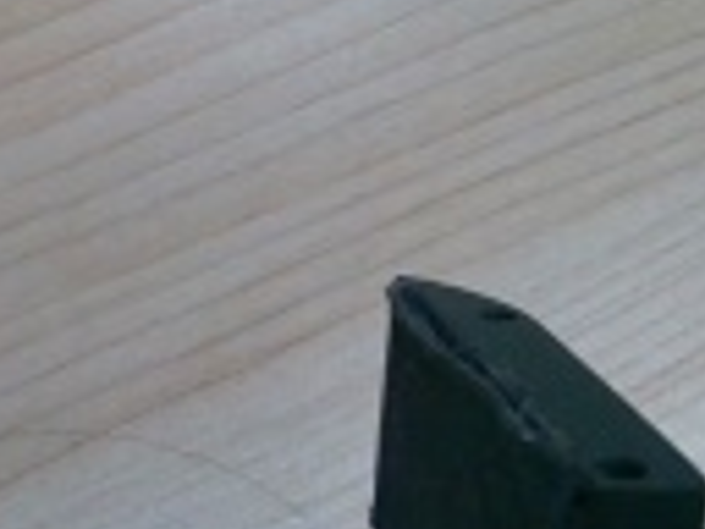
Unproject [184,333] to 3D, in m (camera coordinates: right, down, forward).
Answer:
(-0.023, 0.009, 0.163)

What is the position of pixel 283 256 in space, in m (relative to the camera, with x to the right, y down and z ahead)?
(-0.010, -0.001, 0.173)

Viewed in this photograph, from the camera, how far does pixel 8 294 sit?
163 mm

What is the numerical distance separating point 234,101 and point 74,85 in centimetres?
2.6

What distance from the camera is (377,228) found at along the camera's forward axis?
17.8 centimetres

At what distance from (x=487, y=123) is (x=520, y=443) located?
0.114 meters

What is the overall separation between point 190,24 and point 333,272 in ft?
0.176

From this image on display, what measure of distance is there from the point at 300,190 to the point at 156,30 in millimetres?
40

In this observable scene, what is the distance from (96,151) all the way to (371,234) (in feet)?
0.141

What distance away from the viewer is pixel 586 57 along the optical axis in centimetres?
20.2

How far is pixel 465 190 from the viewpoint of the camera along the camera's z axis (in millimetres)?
183

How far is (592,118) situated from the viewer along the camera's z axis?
0.194m

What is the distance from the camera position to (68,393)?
0.510 ft

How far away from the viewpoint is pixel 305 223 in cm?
17.7

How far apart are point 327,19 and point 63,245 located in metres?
0.061

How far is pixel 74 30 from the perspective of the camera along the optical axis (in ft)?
0.638

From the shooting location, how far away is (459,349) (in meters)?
0.094

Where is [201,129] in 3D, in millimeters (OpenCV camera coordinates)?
(-23, -21, 185)
